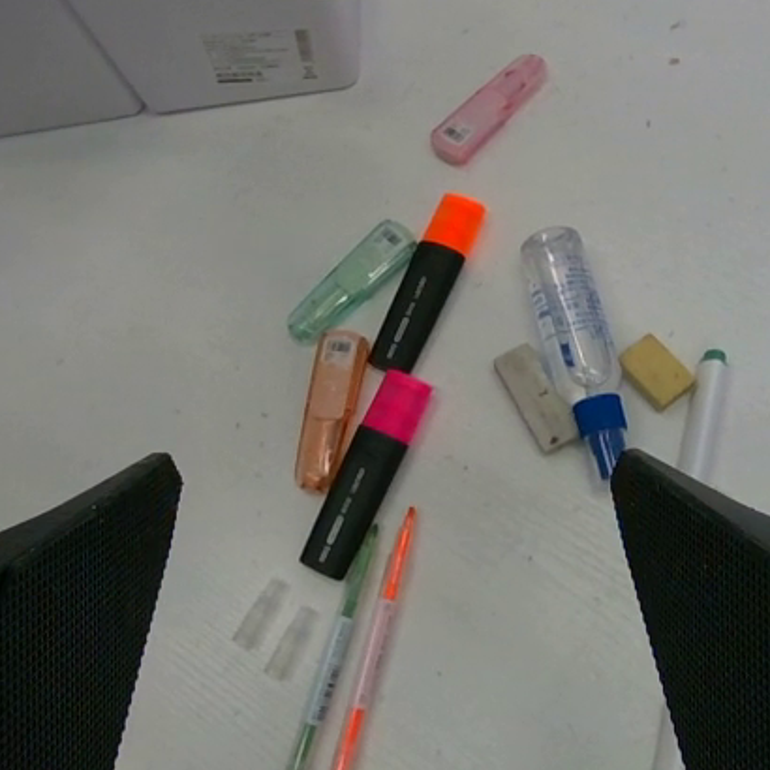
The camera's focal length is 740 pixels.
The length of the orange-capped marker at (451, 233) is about 11 cm.
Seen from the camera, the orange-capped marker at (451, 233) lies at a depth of 40 cm.
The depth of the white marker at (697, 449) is 34 cm.
